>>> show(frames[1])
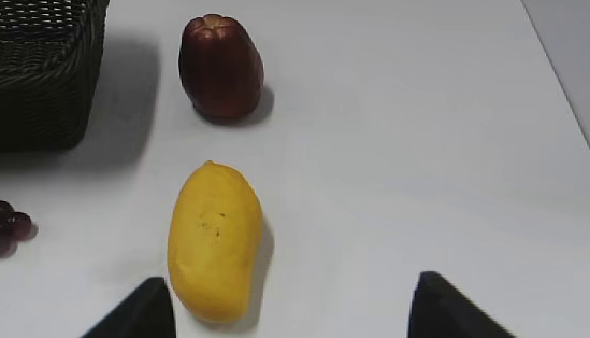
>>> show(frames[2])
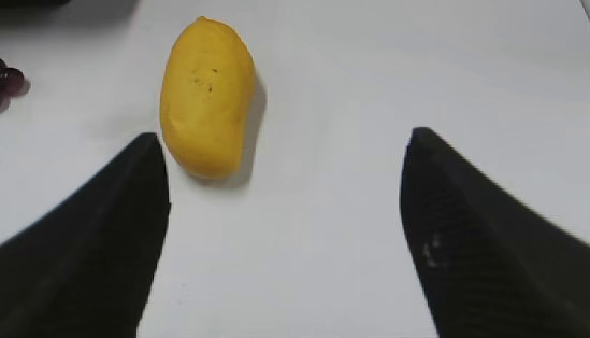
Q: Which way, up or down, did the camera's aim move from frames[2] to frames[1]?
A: up
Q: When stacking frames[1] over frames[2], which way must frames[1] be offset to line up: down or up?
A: up
